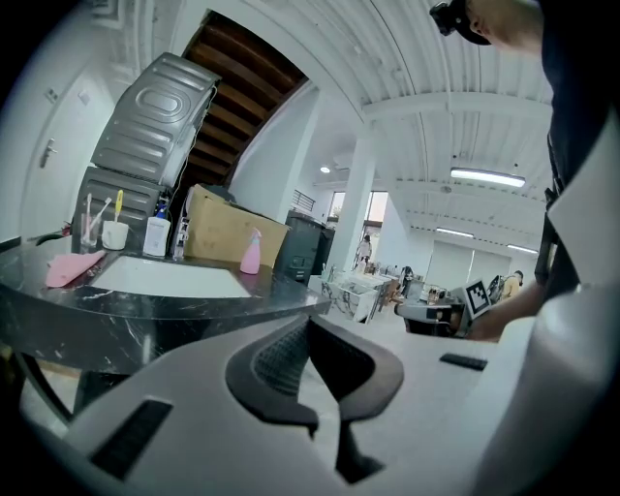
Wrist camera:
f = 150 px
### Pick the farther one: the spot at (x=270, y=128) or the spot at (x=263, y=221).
The spot at (x=270, y=128).

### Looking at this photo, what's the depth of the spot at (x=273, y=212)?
1160 mm.

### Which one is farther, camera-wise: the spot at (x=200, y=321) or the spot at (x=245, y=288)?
The spot at (x=245, y=288).

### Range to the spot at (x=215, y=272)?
517 mm.

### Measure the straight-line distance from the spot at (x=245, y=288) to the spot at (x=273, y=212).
819 mm.

